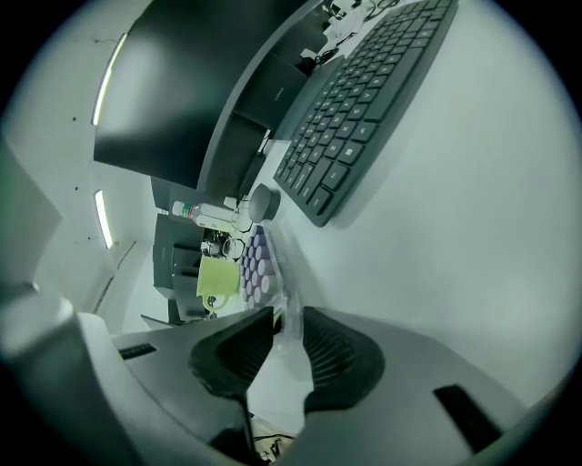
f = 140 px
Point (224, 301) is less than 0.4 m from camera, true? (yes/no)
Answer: yes
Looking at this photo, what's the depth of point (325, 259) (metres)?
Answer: It's about 0.108 m away.
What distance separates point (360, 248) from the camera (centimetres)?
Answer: About 8.5 cm.
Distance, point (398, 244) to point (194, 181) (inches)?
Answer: About 13.4 in apart.
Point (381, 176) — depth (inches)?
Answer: Looks like 3.1 in.
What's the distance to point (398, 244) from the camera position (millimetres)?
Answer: The depth is 65 mm.
